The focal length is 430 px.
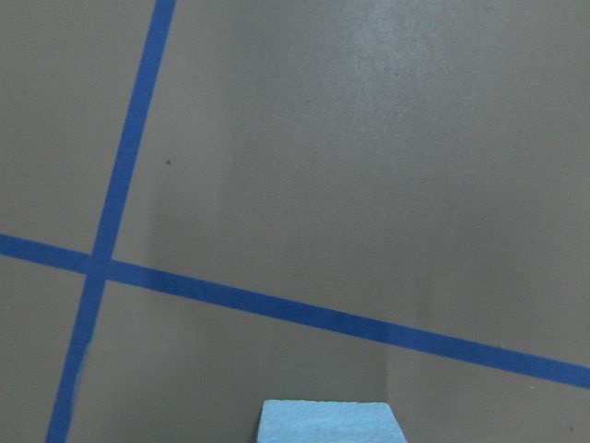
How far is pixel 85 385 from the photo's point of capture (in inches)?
8.13

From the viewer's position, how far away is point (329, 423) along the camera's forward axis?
0.183 m

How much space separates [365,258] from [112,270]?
4.89 inches

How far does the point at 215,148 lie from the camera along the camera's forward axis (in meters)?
0.210

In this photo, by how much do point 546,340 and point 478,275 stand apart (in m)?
0.045

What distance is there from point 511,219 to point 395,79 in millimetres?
88

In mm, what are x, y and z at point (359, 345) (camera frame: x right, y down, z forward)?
(31, 61, 206)

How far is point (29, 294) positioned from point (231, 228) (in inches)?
4.11

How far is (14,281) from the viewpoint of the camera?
8.20 inches

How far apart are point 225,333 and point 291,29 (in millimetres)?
153

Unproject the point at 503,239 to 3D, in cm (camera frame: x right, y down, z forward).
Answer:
(10.1, 0.9, 20.7)

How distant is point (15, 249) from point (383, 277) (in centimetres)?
18.1

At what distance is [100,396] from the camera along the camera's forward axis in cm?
20.6

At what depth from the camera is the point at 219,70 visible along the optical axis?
0.692 ft

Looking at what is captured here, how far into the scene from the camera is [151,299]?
0.208 metres

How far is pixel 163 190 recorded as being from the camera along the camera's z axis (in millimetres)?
209

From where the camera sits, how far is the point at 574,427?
204 millimetres

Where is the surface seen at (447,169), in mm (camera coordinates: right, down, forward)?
(75, -25, 208)
